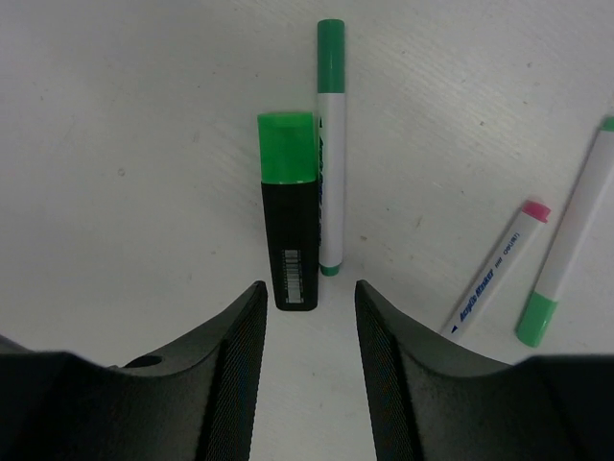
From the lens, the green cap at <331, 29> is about 16.5 cm away.
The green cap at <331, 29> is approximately 1.2 cm in width.
